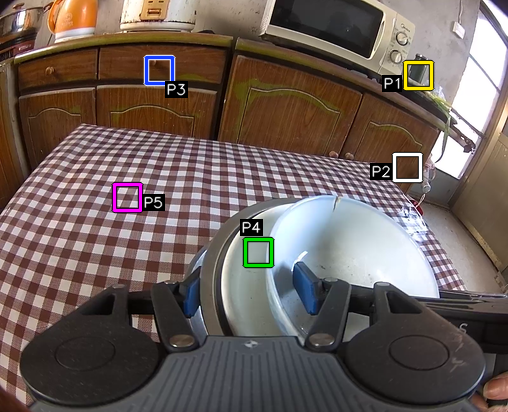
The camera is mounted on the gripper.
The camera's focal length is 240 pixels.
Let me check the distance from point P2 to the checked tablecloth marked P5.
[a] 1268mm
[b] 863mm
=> b
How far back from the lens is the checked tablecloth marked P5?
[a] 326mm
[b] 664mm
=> a
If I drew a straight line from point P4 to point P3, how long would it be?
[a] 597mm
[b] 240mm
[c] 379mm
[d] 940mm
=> a
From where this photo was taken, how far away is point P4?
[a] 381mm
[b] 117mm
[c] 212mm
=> b
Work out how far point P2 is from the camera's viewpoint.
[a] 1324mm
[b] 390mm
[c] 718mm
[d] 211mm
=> c
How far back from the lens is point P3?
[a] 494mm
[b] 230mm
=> a
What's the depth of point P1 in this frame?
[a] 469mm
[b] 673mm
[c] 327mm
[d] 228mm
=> b
